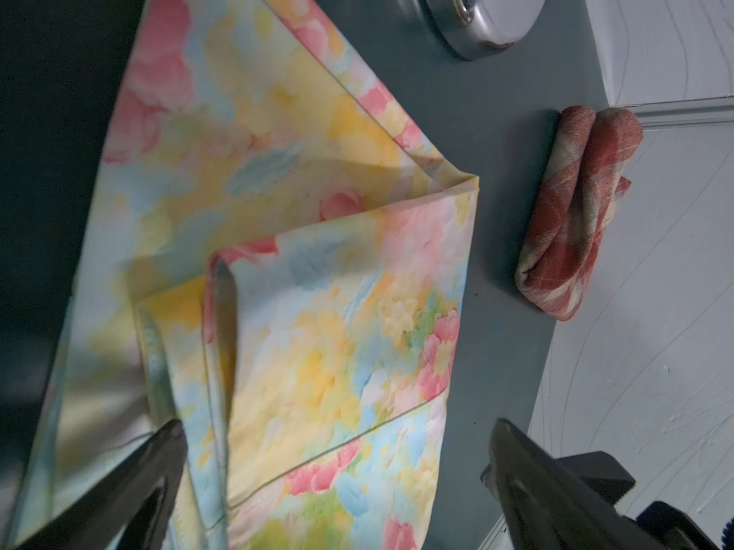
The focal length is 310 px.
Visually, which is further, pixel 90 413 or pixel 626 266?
pixel 626 266

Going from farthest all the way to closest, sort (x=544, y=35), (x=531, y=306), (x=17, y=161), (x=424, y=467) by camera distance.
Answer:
(x=531, y=306) > (x=544, y=35) > (x=424, y=467) > (x=17, y=161)

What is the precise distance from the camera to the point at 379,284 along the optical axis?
0.455 feet

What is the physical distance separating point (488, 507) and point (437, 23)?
621mm

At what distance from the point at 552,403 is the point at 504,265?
43.1 cm

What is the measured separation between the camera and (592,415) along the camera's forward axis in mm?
592

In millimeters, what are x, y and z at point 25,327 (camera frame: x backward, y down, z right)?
(-73, 13, -90)

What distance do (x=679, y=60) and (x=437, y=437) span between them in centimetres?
56.9

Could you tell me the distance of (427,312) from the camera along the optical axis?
0.565 feet

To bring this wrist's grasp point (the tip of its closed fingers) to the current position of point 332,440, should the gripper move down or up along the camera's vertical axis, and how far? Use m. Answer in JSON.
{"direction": "down", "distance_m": 0.023}

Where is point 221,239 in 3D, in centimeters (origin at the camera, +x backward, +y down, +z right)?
(-10.0, -1.1, -5.0)

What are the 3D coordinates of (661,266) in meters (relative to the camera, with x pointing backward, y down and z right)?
(-0.546, -0.014, 0.472)

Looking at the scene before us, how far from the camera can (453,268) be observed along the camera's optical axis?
179mm

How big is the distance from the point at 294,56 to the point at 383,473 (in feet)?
0.63

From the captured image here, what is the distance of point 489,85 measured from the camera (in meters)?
0.22

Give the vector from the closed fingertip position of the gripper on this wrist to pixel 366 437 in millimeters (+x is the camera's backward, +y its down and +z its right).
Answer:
(-63, 29, 8)

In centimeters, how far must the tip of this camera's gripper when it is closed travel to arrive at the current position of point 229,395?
3.8

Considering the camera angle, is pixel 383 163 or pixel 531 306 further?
pixel 531 306

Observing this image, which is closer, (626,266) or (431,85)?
(431,85)

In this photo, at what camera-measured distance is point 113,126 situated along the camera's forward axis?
0.08 m

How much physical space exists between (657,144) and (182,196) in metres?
0.73

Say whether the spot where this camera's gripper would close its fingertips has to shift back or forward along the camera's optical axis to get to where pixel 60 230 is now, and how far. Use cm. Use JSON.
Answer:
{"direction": "back", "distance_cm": 2.2}

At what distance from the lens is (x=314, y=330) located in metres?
0.12

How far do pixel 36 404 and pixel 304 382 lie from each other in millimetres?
80

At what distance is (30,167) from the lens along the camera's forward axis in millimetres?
67

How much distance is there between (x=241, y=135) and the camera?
0.325ft

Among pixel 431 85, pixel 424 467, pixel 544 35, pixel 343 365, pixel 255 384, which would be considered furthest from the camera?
pixel 544 35
